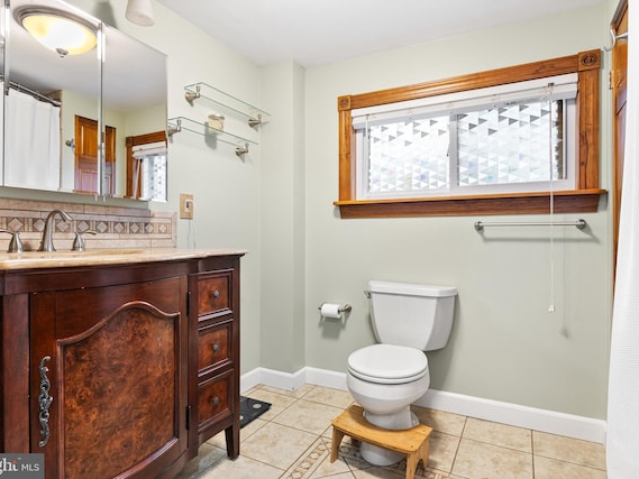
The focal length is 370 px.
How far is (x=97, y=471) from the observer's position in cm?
109

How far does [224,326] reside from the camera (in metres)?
1.58

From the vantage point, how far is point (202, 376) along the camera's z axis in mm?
1463

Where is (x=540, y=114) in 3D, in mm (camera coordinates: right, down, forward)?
(1193, -672, 1961)

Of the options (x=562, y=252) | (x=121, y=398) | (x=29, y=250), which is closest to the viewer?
(x=121, y=398)

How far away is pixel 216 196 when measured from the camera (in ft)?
7.19

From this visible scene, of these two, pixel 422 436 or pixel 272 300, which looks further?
pixel 272 300

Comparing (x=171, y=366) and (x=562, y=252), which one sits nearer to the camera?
(x=171, y=366)

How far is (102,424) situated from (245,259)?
138 centimetres

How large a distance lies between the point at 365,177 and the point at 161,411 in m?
1.75

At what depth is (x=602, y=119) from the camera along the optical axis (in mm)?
1770

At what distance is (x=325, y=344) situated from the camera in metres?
2.47

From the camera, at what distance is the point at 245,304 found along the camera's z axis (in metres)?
2.41

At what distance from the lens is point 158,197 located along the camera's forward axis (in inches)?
71.7

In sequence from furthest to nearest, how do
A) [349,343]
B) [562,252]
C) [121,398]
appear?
1. [349,343]
2. [562,252]
3. [121,398]

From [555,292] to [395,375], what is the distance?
1.00 meters

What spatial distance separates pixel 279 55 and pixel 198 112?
0.70 meters

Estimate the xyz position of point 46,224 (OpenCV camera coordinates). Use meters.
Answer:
(-1.01, -0.05, 1.37)

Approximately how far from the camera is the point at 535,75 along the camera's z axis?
1.90m

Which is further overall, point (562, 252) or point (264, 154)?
point (264, 154)

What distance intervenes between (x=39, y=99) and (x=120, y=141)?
32 centimetres

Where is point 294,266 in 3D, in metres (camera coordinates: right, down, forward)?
(-0.16, 0.18, 2.41)

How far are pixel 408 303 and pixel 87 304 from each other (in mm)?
1489
